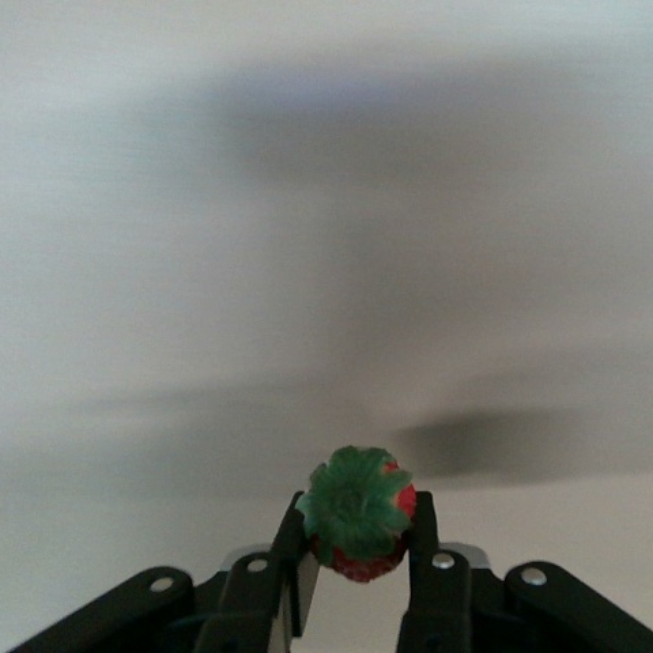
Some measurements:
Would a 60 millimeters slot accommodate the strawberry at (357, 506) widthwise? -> yes
